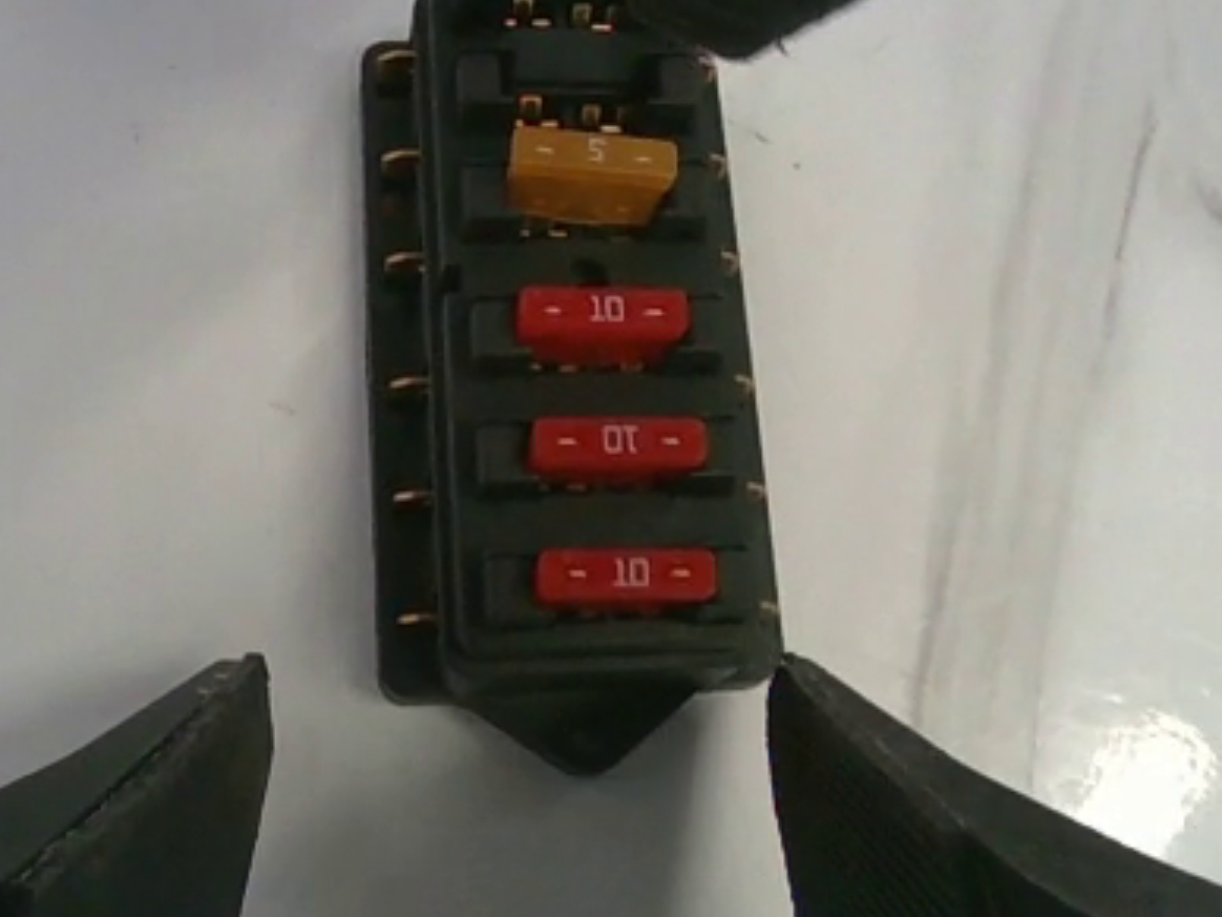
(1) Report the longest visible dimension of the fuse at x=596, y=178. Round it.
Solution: 0.02 m.
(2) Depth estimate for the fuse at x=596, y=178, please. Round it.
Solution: 0.15 m.
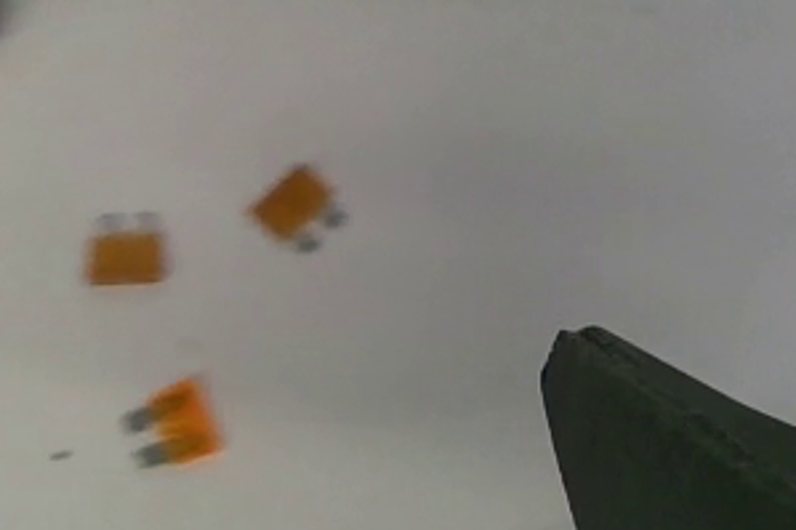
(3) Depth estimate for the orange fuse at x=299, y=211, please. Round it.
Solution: 0.27 m.
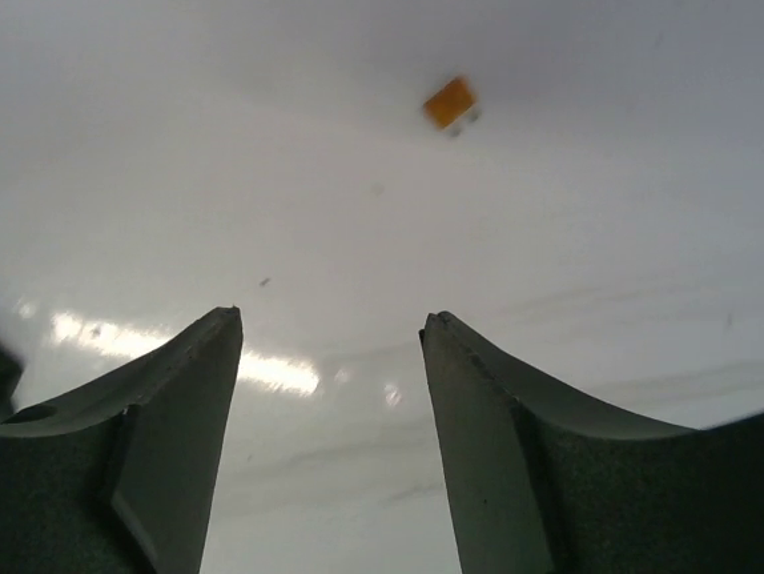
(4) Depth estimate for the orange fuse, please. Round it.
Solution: 0.21 m.
